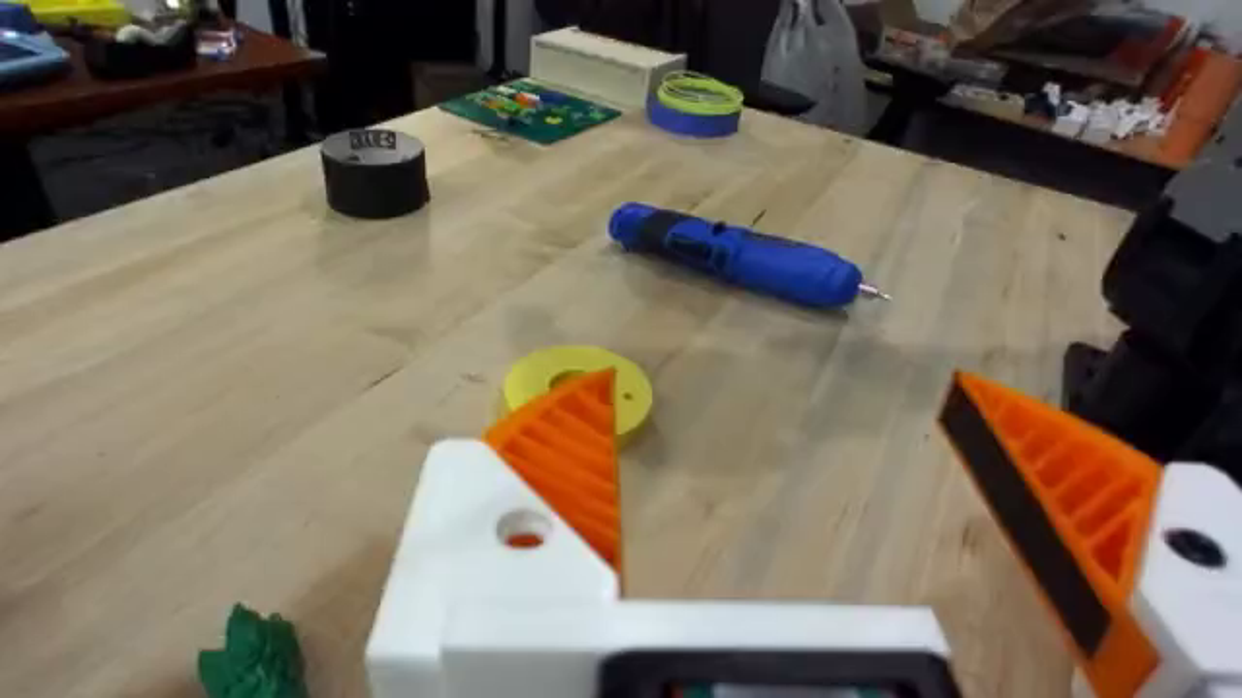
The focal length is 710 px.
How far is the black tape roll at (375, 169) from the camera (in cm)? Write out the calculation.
Real size ≈ 8.1 cm
Edge pixels: (325, 173), (425, 173)
Apparent size = 425 - 325 = 100 px
Depth = focal length * real size / apparent size = 710 * 8.1 / 100 = 57.5 cm
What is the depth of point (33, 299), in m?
0.462
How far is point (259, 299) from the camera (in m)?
0.489
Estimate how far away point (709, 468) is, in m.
0.405
